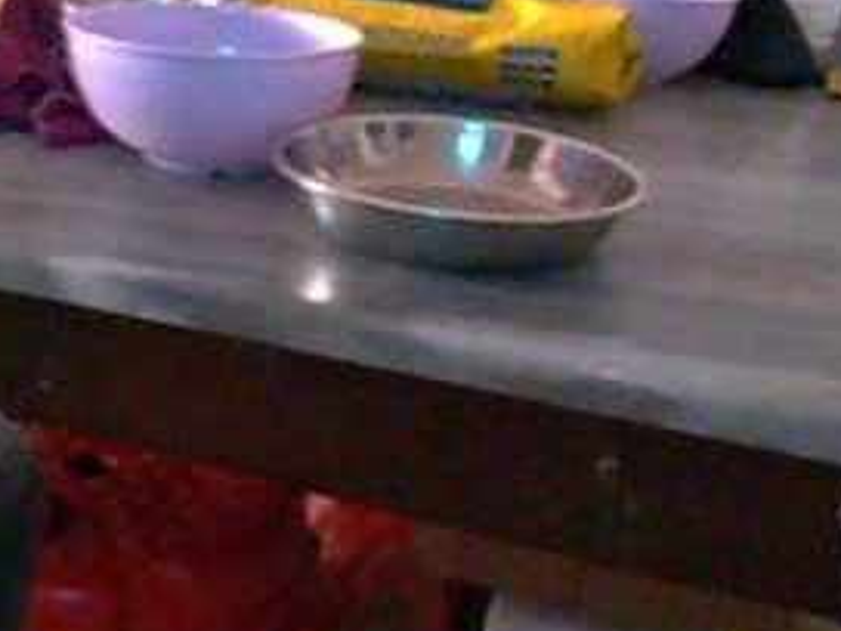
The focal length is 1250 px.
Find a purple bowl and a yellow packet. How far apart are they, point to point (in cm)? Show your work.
Purple bowl: at (202, 88), depth ≈ 53.7 cm
Yellow packet: at (558, 51), depth ≈ 71.5 cm
Offset across the image ≈ 19.8 cm
Depth offset = 71.5 - 53.7 = 17.8 cm
Total distance = sqrt(offset across the image^2 + depth offset^2) = sqrt(19.8^2 + 17.8^2) = 26.6 cm
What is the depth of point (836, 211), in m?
0.61
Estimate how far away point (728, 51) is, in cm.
89.1
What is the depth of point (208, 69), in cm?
53.0
